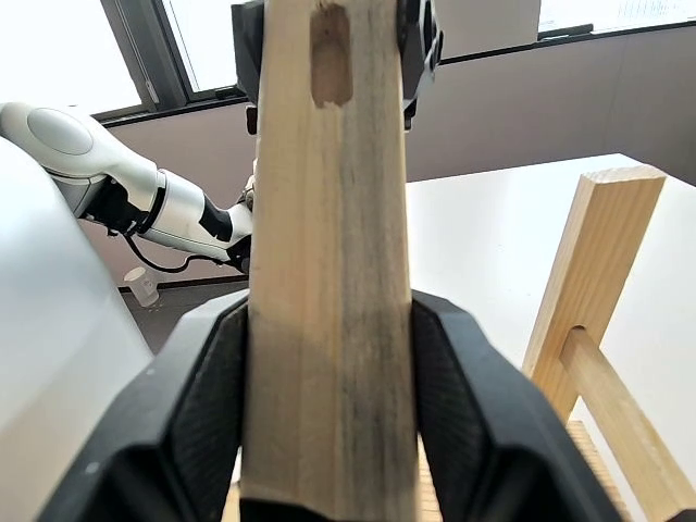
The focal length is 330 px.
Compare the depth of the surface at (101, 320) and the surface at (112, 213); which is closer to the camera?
the surface at (101, 320)
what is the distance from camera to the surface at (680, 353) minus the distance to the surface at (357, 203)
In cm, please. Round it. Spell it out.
twenty-five centimetres
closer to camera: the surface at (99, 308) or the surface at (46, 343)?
the surface at (46, 343)
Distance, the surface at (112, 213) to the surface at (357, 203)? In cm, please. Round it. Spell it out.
thirty-six centimetres
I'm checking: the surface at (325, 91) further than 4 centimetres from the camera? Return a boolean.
true
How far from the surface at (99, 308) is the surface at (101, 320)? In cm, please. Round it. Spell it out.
one centimetre
